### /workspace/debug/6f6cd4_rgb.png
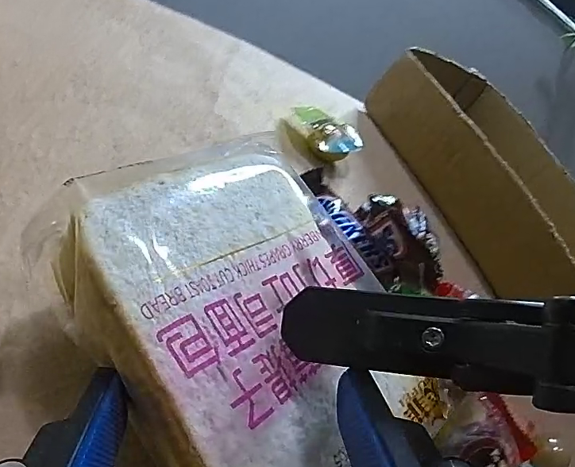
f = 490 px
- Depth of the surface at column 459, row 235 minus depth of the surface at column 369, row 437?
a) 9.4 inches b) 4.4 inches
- a
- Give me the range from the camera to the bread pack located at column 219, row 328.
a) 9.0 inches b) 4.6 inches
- b
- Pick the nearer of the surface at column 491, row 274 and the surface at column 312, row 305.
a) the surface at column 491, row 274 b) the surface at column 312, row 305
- b
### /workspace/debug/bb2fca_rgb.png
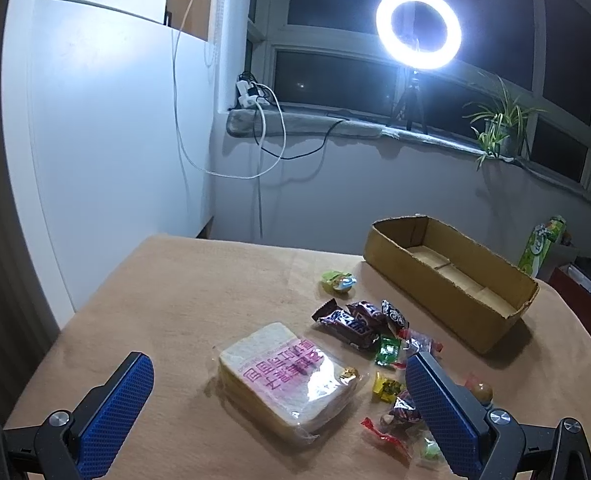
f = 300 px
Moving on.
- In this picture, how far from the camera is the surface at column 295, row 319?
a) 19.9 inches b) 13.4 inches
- b
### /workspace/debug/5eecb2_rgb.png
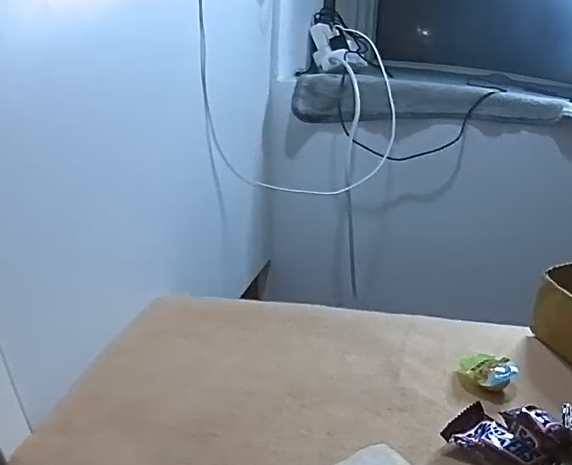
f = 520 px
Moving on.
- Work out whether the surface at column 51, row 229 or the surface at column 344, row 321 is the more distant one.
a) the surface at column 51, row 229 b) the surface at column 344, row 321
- b
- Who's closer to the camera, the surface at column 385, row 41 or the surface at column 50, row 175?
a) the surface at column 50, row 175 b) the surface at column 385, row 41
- a
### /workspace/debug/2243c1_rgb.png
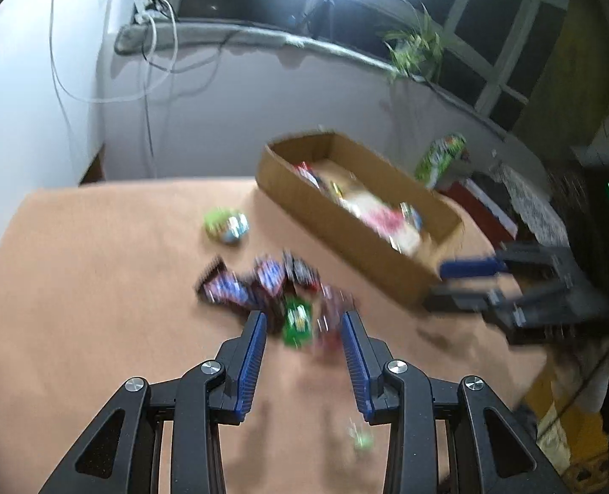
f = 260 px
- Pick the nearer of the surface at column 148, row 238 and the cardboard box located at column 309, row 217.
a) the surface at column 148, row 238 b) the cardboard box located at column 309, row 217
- a
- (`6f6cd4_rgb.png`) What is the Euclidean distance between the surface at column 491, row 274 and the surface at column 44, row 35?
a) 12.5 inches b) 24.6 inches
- a
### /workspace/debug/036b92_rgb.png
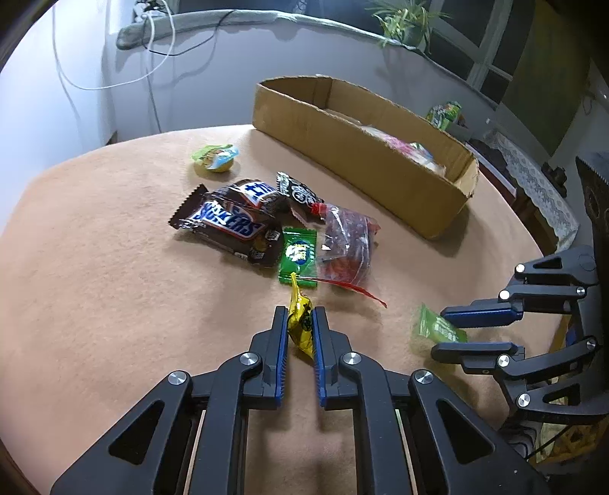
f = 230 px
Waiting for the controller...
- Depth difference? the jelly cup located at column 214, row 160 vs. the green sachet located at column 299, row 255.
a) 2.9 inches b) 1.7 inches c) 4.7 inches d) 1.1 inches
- d
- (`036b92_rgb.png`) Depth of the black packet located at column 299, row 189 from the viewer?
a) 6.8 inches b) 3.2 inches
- a
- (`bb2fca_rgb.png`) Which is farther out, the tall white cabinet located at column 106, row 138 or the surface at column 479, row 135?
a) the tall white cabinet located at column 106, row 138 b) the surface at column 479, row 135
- b
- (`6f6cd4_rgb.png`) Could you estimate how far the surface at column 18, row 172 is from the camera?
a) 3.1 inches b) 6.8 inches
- b
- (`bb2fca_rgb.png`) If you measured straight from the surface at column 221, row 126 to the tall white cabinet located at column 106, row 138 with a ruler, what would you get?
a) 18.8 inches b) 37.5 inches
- a
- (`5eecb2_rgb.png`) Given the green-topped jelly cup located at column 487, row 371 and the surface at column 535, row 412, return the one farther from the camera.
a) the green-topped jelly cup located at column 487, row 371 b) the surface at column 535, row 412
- a
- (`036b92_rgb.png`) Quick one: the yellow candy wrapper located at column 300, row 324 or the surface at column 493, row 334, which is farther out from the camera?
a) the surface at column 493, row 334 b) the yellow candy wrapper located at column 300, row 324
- a
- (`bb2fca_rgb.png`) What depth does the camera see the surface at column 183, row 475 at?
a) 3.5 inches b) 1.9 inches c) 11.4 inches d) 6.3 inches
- d
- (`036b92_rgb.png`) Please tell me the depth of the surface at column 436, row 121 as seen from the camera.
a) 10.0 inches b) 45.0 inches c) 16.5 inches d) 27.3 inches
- d
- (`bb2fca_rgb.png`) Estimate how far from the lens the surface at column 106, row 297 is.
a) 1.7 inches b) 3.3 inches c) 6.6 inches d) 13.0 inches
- d
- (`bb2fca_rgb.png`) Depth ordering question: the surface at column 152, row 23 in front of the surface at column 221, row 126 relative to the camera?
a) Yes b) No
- a
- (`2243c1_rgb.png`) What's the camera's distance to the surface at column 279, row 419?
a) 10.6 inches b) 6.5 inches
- b
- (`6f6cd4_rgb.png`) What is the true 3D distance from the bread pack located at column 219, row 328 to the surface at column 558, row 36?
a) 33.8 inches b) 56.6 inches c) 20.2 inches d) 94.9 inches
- a
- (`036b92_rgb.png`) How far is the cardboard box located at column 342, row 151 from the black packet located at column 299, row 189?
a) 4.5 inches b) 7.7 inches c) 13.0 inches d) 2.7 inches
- d
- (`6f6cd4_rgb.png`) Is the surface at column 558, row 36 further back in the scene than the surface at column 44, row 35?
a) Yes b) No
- a
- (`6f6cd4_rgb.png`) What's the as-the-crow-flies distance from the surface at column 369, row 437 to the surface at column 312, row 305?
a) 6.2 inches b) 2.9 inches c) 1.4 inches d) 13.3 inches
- c
